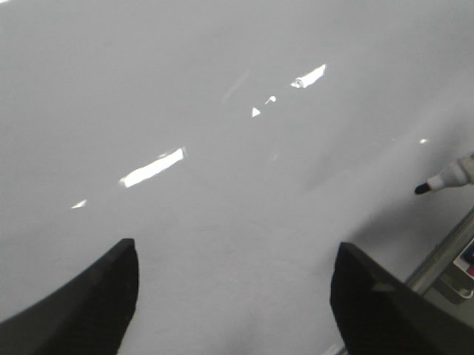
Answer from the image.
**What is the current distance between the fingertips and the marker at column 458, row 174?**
14.7 centimeters.

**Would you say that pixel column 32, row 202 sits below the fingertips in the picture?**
No.

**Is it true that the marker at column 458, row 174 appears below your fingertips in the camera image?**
No.

